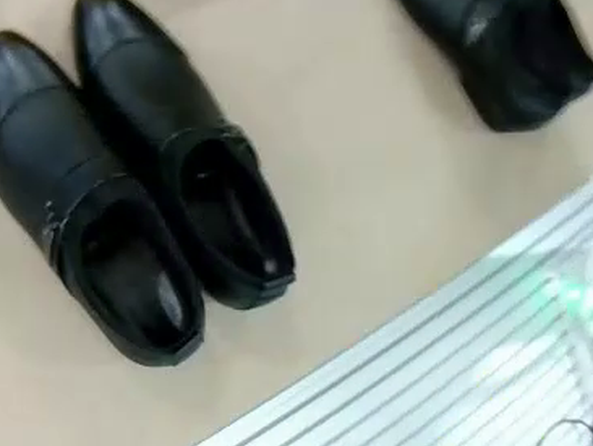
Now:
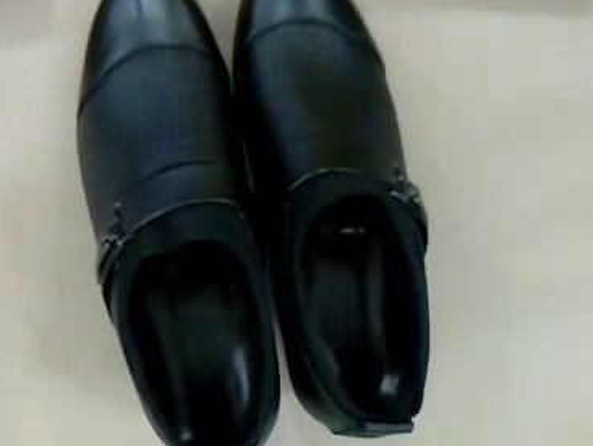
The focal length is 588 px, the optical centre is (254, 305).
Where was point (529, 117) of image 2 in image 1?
[301, 53]
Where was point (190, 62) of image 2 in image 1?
[57, 96]
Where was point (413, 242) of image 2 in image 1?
[250, 162]
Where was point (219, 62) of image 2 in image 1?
[75, 89]
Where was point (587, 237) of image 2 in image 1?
[374, 121]
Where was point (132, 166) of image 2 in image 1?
[47, 174]
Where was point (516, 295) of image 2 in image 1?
[336, 179]
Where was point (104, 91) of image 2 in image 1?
[3, 137]
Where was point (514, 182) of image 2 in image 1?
[305, 102]
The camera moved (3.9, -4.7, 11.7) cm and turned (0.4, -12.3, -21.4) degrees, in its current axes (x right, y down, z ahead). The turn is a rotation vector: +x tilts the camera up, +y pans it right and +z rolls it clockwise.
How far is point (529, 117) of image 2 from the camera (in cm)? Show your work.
In image 1: (301, 53)
Lens distortion: too large to triangulate
Depth by eye ~ 34.2 cm
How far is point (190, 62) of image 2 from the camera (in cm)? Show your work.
In image 1: (57, 96)
Lens distortion: too large to triangulate
Depth by eye ~ 27.4 cm
